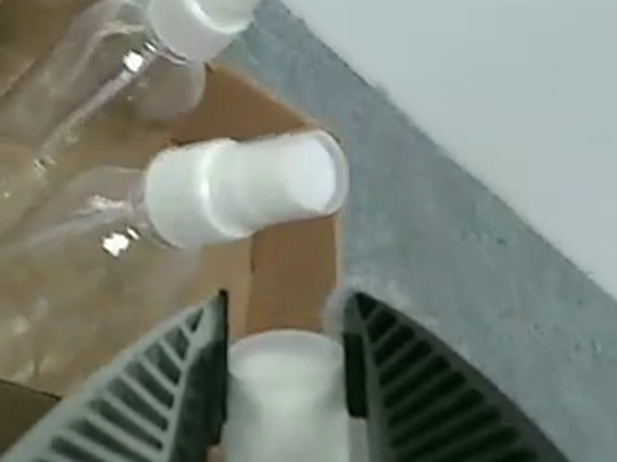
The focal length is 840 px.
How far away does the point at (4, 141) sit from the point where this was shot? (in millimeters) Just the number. 304
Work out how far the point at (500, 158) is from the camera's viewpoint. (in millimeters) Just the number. 598
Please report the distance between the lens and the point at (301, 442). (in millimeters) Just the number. 132
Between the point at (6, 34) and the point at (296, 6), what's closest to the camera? point at (6, 34)
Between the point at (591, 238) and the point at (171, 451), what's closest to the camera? point at (171, 451)
